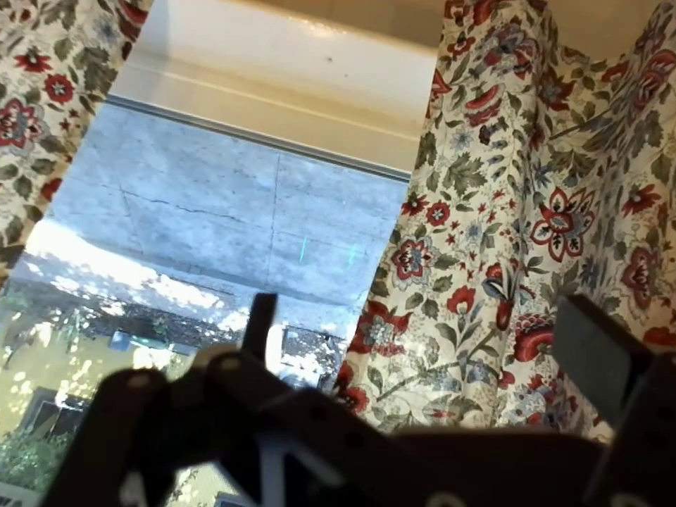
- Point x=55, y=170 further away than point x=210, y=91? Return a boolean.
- false
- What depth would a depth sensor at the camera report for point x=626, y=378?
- 12.7 cm
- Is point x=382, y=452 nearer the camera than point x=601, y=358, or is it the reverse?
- point x=382, y=452
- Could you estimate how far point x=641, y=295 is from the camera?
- 28.0 cm
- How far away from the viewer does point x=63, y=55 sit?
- 36.3 cm
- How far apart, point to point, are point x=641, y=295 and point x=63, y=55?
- 40.1 cm
